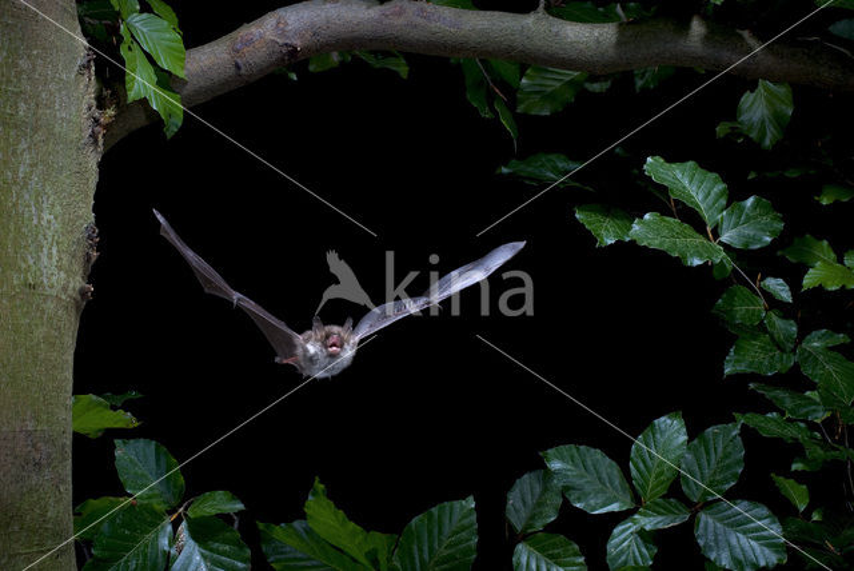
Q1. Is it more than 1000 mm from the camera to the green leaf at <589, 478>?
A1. no

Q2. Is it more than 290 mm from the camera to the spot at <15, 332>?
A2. yes

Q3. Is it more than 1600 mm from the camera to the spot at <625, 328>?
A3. no

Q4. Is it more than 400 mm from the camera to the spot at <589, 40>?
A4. yes

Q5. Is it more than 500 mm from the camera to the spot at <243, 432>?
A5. yes

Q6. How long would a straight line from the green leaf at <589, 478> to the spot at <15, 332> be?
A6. roughly 38.0 cm

